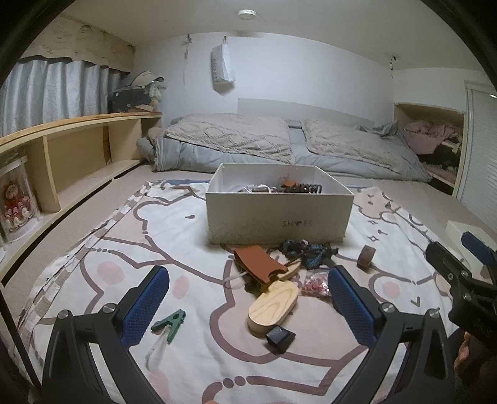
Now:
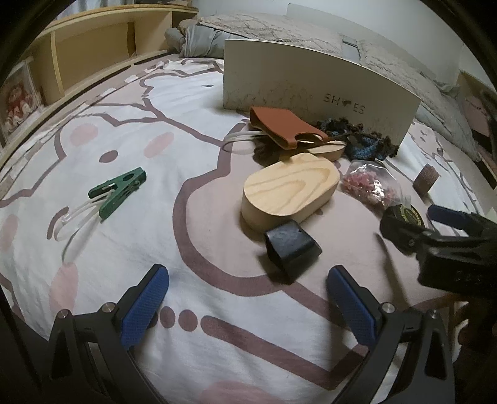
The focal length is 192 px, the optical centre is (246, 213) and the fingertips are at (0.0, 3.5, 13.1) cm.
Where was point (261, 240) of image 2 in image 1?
[263, 337]
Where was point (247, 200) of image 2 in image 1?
[252, 321]
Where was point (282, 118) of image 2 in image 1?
[258, 258]
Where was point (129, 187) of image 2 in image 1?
[179, 322]
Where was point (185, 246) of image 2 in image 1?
[226, 347]
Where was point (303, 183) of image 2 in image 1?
[278, 303]
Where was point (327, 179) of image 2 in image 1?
[291, 295]
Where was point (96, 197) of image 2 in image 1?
[157, 330]
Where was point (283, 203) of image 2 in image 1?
[270, 317]
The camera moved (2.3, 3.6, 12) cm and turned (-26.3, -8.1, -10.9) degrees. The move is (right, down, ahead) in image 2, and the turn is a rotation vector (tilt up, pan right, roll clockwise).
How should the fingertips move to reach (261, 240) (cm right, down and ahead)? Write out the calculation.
Same point in image 1: (263, 337)
Lens distortion: too large to triangulate
Depth ≈ 12.1 cm
Right of the camera = (x − centre x) × depth / focal length = (261 − 246) × 12.1 / 192 = 0.9 cm
Down from the camera = (y − centre y) × depth / focal length = (240 − 213) × 12.1 / 192 = 1.7 cm
Offset = (right, down, depth) − fingertips = (0.9, 1.7, 12.1) − (0.0, 3.5, 13.1) = (0.9, -1.8, -1.0) cm
Is that point where the fingertips would close? no
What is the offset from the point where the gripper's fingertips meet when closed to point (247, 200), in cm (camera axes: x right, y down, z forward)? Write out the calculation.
Same point in image 1: (252, 321)
Lens distortion: too large to triangulate
Depth ≈ 11.5 cm
Right of the camera = (x − centre x) × depth / focal length = (247 − 246) × 11.5 / 192 = 0.1 cm
Down from the camera = (y − centre y) × depth / focal length = (200 − 213) × 11.5 / 192 = -0.8 cm
Offset = (right, down, depth) − fingertips = (0.1, -0.8, 11.5) − (0.0, 3.5, 13.1) = (0.1, -4.3, -1.6) cm
Is that point where the fingertips would close? no
